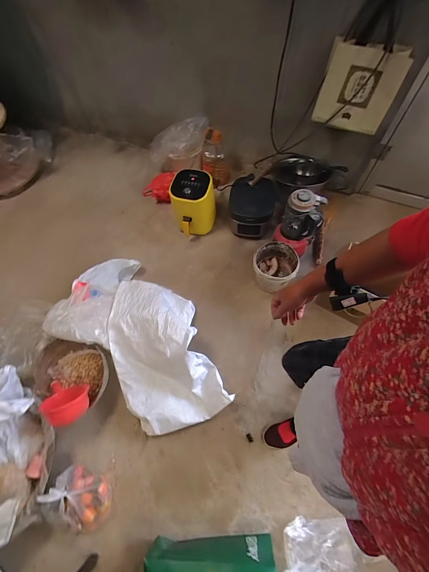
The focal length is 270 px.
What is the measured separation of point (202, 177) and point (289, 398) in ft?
3.858

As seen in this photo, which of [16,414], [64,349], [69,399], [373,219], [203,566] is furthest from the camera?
[373,219]

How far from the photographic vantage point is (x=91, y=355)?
4.165 feet

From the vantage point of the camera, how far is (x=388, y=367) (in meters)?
0.234

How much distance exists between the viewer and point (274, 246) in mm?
1331

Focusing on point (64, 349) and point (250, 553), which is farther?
point (64, 349)

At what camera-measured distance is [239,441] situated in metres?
1.132

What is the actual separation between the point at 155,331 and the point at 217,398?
1.277 ft

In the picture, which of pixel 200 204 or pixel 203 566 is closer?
pixel 203 566

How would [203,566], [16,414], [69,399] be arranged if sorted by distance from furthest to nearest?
[69,399] > [16,414] > [203,566]

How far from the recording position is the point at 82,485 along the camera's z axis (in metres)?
1.008

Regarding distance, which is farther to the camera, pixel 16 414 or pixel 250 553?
pixel 16 414

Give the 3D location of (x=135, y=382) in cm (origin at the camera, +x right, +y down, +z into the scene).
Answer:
(-34.5, 42.4, 116.8)

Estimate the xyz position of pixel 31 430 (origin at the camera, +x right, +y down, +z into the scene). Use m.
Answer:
(-0.735, 0.579, 1.072)

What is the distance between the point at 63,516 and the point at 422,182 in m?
2.253

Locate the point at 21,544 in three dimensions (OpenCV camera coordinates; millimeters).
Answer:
(-746, 997, 1030)

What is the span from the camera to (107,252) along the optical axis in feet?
5.075

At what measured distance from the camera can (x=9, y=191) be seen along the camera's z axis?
181.6 cm

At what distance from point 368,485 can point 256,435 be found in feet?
3.332

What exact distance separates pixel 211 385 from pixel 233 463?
0.323m

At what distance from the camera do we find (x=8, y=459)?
1.012 m

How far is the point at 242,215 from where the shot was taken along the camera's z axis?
1.419 metres

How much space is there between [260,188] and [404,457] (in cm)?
140.1
